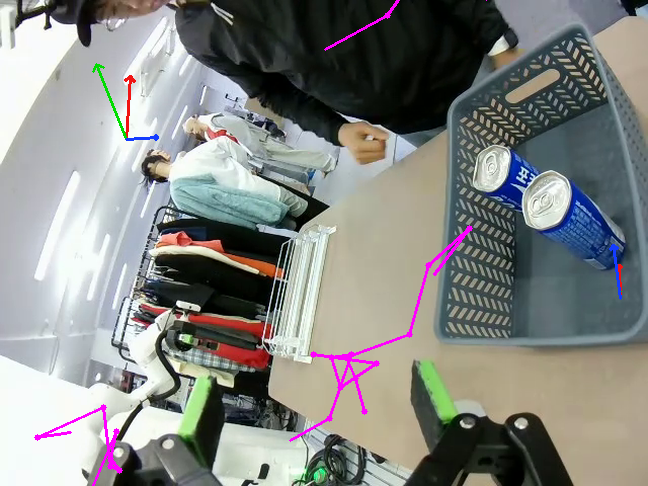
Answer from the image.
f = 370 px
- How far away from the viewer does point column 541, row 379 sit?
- 384mm.
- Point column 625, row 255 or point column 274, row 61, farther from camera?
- Point column 274, row 61.
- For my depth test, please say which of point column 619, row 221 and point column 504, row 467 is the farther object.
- Point column 619, row 221.
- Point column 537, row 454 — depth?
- 83mm.
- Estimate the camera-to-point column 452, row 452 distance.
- 92mm.
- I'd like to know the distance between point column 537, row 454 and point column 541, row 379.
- 381mm.
